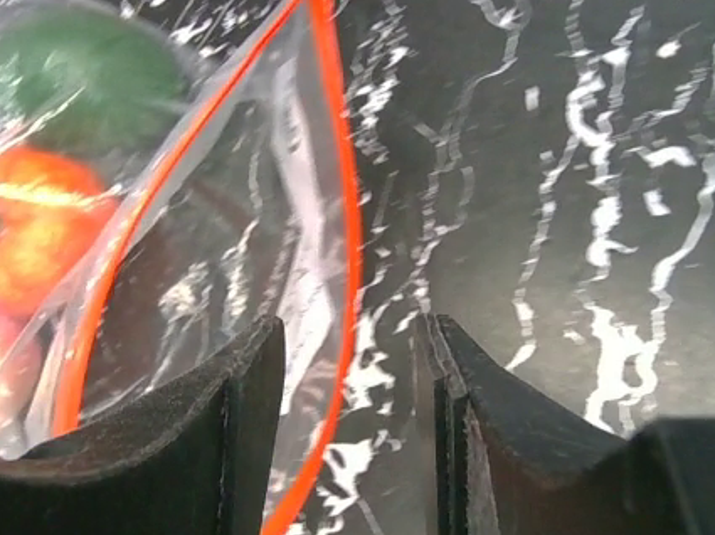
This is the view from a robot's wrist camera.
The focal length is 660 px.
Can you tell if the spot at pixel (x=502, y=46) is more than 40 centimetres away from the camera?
no
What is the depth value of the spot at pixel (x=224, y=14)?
34.2 centimetres
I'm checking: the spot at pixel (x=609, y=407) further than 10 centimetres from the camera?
yes
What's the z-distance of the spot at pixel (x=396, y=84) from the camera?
30.4 centimetres
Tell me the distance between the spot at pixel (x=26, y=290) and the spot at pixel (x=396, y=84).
18.2 centimetres
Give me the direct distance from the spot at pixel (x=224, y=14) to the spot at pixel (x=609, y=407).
26.5 centimetres
